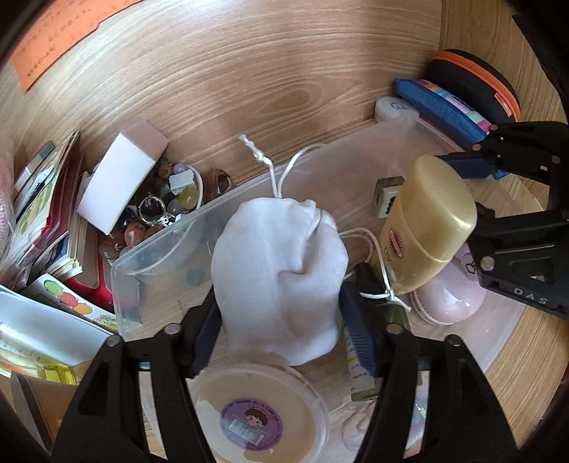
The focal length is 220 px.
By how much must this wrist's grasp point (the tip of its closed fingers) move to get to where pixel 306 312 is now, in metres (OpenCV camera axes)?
(0.010, 0.004, -0.032)

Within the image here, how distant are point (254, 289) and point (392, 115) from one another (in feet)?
0.87

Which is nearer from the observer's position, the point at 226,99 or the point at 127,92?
the point at 127,92

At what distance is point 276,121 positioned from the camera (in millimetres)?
215

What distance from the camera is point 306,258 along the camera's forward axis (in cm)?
10.5

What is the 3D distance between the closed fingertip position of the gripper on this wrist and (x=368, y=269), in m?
0.06

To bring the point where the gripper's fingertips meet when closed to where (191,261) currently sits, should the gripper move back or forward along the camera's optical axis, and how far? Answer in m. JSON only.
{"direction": "forward", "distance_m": 0.025}

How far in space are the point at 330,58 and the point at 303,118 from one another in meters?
0.08

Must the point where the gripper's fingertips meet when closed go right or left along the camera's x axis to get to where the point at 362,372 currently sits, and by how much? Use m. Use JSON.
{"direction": "right", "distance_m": 0.039}

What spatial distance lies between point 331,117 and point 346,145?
5.39 inches

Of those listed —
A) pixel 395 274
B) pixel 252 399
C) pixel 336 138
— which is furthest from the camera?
pixel 336 138

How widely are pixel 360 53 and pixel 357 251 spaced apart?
228 millimetres

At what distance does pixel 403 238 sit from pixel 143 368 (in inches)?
5.00

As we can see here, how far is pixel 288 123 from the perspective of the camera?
0.22m

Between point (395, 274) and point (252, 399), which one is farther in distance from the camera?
point (395, 274)

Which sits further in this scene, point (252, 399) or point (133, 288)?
point (133, 288)

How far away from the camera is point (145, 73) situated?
11.5 cm

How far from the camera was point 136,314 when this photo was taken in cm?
16.0

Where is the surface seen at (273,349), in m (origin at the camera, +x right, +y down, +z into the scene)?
(-0.005, 0.056, 0.093)

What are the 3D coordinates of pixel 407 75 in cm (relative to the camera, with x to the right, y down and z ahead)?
(18.7, -23.5, 23.0)

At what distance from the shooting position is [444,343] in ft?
0.20

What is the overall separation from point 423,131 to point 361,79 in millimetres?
135

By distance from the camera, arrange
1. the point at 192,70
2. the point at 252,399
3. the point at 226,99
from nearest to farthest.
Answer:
the point at 252,399 → the point at 192,70 → the point at 226,99

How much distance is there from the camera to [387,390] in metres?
0.05

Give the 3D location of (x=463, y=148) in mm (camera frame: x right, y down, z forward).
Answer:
(221, -101, 188)

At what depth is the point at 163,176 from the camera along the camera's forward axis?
0.510 ft

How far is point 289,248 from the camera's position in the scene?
0.10 metres
